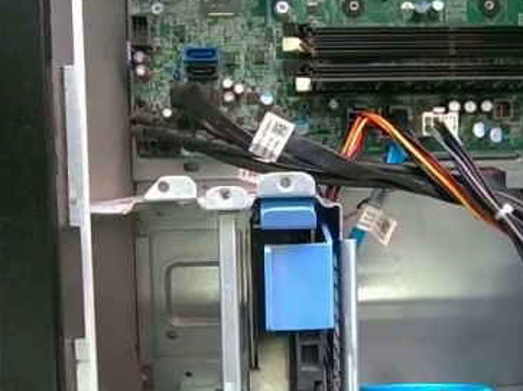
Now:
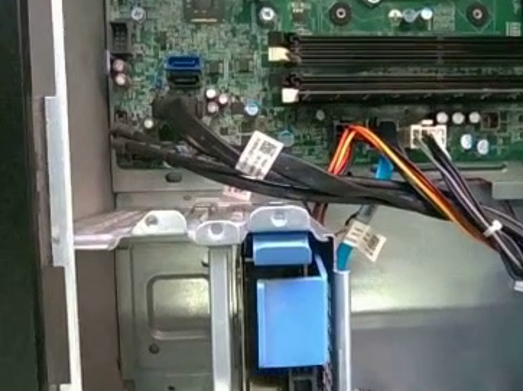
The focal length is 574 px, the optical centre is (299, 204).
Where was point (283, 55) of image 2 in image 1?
[297, 45]
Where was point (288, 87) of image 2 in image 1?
[302, 76]
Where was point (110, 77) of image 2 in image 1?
[131, 68]
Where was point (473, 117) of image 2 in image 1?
[485, 105]
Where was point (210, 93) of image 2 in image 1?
[226, 83]
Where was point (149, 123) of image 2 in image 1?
[168, 112]
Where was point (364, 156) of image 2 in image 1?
[377, 145]
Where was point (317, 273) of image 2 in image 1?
[323, 239]
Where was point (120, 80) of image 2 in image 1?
[140, 70]
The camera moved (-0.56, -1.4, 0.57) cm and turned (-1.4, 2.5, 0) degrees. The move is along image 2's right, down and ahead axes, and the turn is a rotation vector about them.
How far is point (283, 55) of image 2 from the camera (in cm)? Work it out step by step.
Same point in image 1: (297, 45)
Lens distortion: small
With the camera's turn undone = (297, 45) rotated by (1.4, -2.5, 0) degrees = (272, 30)
Parallax in y = 30 - 55 = -25 px
Pixels from centre = 30 - 204 = -174 px
Depth = (focal length * move down - pixels from centre * move ahead) / parallax = (574 * (-1.4) - (-174) * 0.57) / (-25) = (-803.6 - (-99.18)) / (-25) = -704.42 / (-25) = 28.2 cm
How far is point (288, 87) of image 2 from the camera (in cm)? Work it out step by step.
Same point in image 1: (302, 76)
Lens distortion: small
With the camera's turn undone = (302, 76) rotated by (1.4, -2.5, 0) degrees = (277, 61)
Parallax in y = 61 - 87 = -26 px
Pixels from centre = 61 - 204 = -143 px
Depth = (focal length * move down - pixels from centre * move ahead) / parallax = (574 * (-1.4) - (-143) * 0.57) / (-26) = (-803.6 - (-81.51)) / (-26) = -722.09 / (-26) = 27.8 cm
